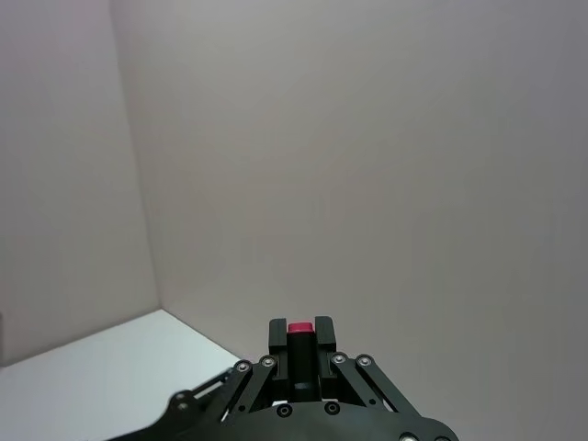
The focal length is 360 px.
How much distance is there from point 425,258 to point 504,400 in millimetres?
137

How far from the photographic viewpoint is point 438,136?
305mm

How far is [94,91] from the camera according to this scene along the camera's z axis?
71.6cm

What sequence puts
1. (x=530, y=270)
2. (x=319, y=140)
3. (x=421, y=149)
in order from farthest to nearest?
(x=319, y=140) → (x=421, y=149) → (x=530, y=270)

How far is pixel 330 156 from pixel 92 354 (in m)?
0.620

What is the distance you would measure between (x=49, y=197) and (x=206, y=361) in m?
0.434

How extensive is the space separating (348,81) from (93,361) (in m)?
0.669

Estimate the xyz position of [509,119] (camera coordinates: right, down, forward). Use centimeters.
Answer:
(15.9, -7.4, 26.3)

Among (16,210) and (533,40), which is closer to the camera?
(533,40)

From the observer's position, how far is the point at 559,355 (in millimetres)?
273

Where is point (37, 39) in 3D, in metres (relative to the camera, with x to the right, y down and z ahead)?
(-0.454, -0.322, 0.638)

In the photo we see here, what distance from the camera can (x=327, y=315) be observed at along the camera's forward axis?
45.8 cm

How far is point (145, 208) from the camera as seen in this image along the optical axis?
814mm

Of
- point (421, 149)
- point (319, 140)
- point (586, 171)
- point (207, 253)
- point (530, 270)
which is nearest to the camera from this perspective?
point (586, 171)

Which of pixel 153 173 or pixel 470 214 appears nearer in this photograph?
pixel 470 214

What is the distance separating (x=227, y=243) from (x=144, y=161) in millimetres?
310

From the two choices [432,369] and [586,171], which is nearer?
[586,171]

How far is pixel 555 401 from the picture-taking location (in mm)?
283

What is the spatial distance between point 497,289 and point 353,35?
263mm

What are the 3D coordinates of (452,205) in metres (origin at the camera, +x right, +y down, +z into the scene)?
(0.137, -0.013, 0.309)

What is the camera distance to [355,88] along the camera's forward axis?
355 millimetres

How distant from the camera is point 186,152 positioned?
0.628 m

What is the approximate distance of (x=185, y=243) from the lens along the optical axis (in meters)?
0.710
